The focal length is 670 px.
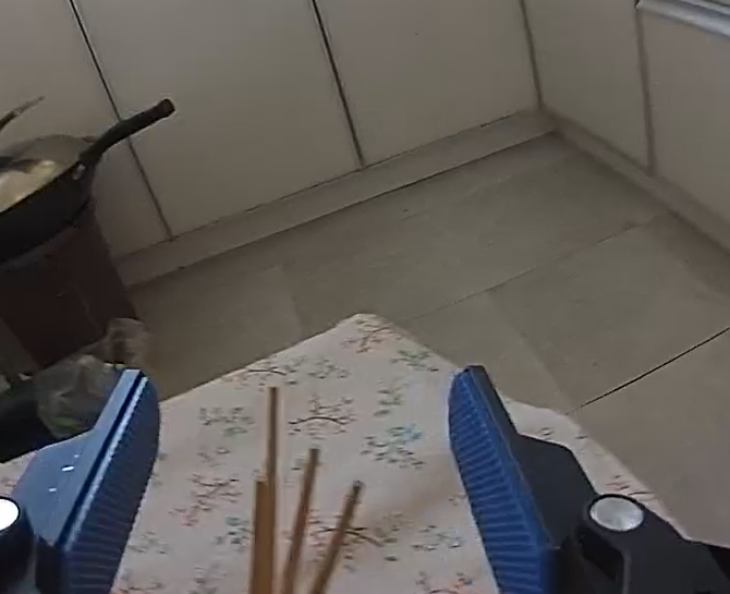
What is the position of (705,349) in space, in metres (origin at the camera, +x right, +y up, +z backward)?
(0.463, -0.081, -0.830)

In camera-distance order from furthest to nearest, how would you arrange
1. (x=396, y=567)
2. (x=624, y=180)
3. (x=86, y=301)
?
(x=624, y=180) → (x=86, y=301) → (x=396, y=567)

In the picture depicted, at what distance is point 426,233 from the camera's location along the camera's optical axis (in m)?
1.239

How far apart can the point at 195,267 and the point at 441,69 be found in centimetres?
63.1

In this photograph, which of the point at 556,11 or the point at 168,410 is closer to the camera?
the point at 168,410

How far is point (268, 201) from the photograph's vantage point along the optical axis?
1.299m

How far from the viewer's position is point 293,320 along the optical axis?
1.132 metres

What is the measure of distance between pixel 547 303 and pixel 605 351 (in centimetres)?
14.2

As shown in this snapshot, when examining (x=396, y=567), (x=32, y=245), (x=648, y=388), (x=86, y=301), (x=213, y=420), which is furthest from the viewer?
(x=86, y=301)

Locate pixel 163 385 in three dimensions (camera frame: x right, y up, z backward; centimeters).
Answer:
(-32.8, -15.0, -106.8)

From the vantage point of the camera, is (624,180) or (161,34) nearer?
(161,34)

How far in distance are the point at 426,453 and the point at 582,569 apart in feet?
1.373

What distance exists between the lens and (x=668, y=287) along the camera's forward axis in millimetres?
944

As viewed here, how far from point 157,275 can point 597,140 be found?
0.912 metres

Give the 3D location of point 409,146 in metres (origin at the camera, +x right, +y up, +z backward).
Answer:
(0.090, 0.299, -1.320)

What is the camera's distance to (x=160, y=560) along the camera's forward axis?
0.462 metres

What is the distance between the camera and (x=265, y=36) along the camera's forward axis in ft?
3.661

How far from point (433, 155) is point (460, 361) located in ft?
1.797

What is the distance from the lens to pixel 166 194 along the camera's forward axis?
48.40 inches

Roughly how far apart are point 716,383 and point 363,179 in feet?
2.619

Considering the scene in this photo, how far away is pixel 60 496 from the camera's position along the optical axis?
3.37 inches

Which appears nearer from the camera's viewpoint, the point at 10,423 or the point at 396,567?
the point at 396,567

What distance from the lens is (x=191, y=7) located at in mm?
1051
